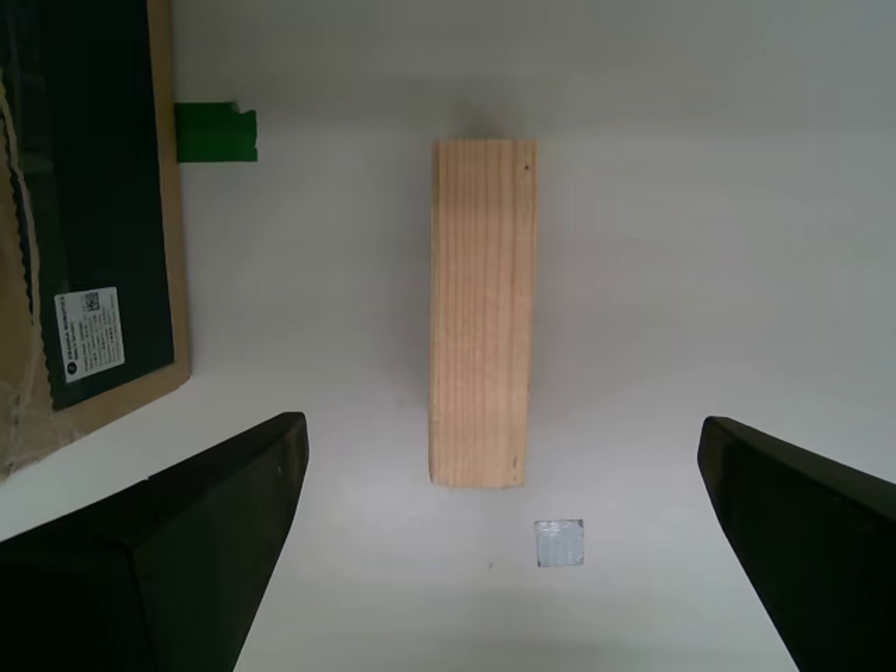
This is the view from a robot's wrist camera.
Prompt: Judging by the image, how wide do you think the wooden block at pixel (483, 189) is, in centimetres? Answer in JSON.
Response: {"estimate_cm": 3.5}

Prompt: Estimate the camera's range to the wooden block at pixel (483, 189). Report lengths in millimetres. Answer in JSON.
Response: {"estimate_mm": 184}

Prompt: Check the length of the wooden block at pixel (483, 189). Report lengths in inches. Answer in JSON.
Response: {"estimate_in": 4.8}

